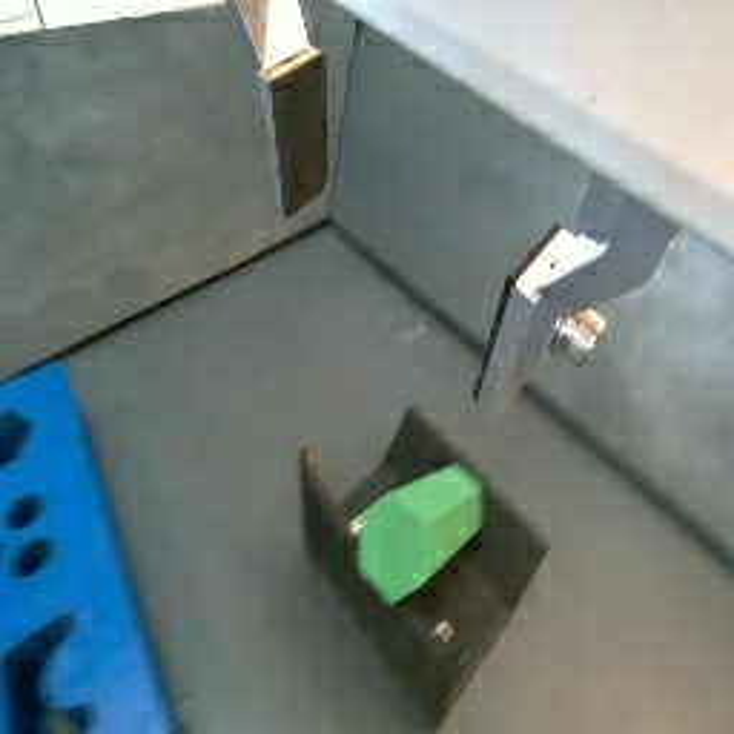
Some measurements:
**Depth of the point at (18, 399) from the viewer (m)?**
0.306 meters.

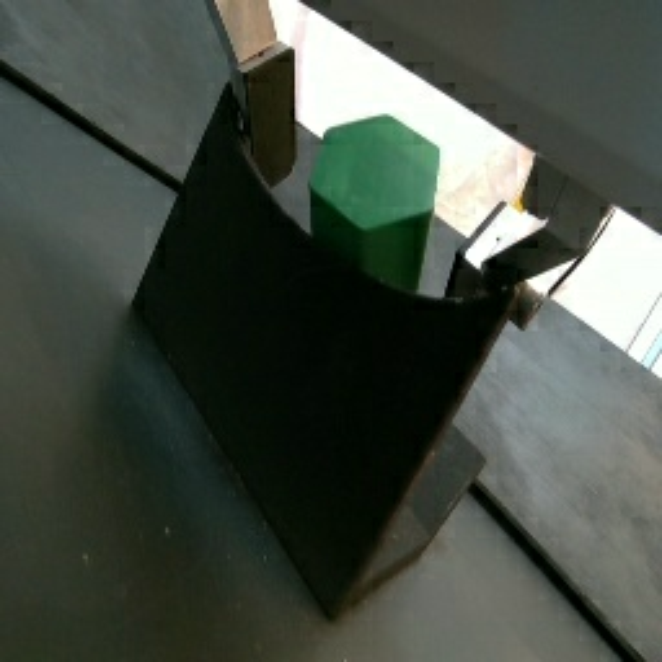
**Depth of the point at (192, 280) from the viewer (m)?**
0.146 meters.

